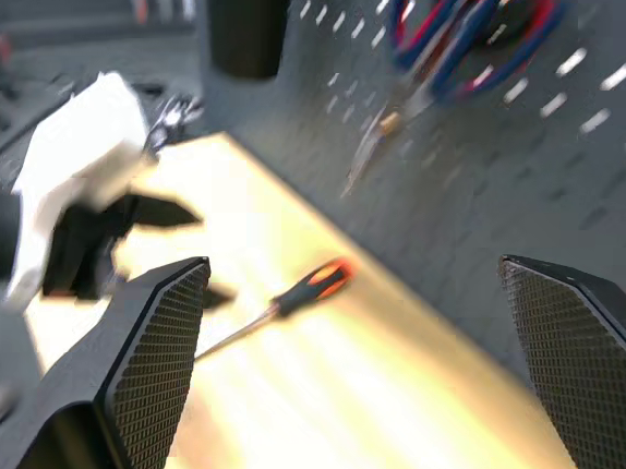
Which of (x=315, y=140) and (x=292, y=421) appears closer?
(x=292, y=421)

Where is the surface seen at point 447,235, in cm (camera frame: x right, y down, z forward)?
(10.3, 0.0, 33.1)

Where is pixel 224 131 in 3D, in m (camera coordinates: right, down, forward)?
(-0.131, -0.153, 0.634)

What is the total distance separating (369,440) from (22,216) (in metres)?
0.249

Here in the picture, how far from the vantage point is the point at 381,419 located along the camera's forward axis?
0.306 m

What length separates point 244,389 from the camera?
1.053 feet

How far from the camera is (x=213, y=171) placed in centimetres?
54.5

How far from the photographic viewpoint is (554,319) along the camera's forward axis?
0.083m

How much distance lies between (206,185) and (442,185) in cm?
30.5

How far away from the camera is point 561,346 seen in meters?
0.081

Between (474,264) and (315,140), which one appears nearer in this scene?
(474,264)

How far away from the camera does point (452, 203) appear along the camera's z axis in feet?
1.027

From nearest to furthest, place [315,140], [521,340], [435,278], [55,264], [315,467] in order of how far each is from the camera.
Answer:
[521,340] < [55,264] < [315,467] < [435,278] < [315,140]

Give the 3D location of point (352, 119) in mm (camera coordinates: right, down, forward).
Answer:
(34, -99, 371)

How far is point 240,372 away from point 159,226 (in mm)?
129

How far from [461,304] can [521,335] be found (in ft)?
0.869

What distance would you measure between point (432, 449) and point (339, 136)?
0.265 meters

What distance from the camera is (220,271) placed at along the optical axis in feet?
1.351

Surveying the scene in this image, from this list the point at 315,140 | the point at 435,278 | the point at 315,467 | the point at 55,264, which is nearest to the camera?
the point at 55,264

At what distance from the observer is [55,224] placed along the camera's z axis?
18.9cm

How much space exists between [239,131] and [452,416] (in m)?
0.442

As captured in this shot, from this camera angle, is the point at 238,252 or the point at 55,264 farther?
the point at 238,252

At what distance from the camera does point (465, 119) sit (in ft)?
0.894
